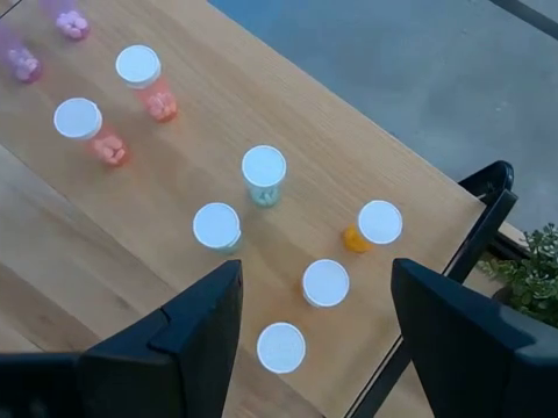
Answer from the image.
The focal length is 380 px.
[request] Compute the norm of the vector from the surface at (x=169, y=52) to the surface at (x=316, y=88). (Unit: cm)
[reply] Best guess: 12.2 cm.
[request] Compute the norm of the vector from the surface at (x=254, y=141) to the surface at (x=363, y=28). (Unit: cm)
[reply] Best guess: 138.8 cm.
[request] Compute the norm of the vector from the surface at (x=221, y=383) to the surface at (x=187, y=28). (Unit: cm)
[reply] Best guess: 30.0 cm.
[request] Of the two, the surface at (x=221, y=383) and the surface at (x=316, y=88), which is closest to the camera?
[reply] The surface at (x=221, y=383), it seems.
